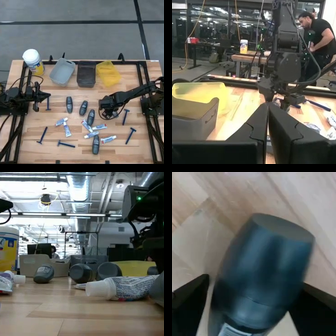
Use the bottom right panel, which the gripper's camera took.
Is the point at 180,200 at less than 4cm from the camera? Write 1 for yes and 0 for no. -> 0
